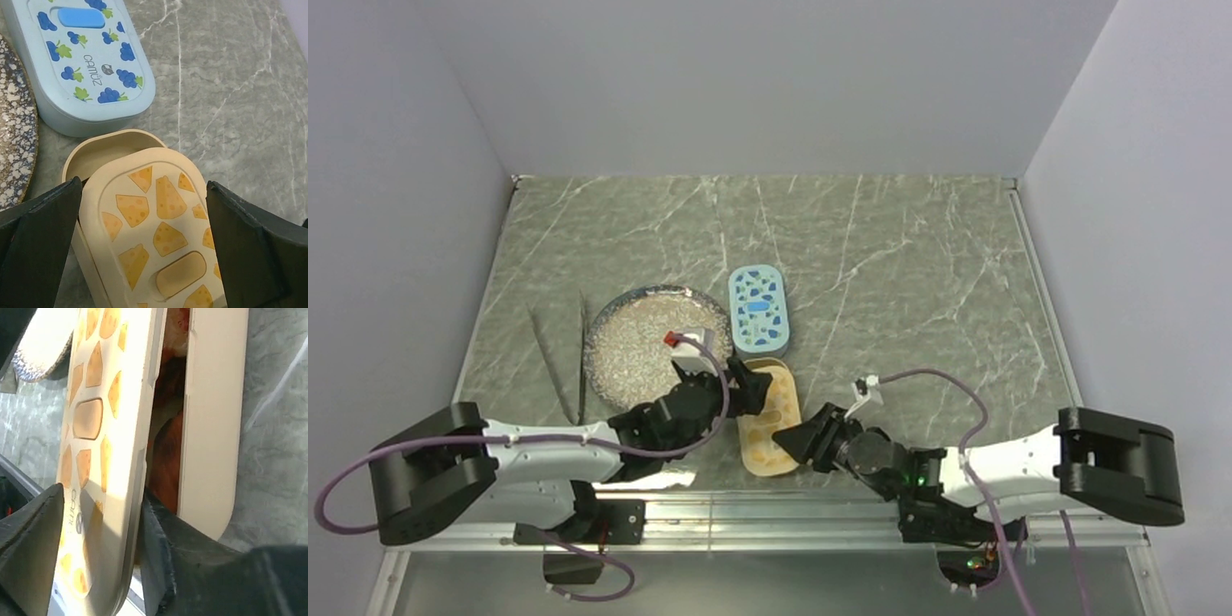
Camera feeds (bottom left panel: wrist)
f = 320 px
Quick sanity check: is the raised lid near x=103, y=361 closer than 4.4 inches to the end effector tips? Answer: yes
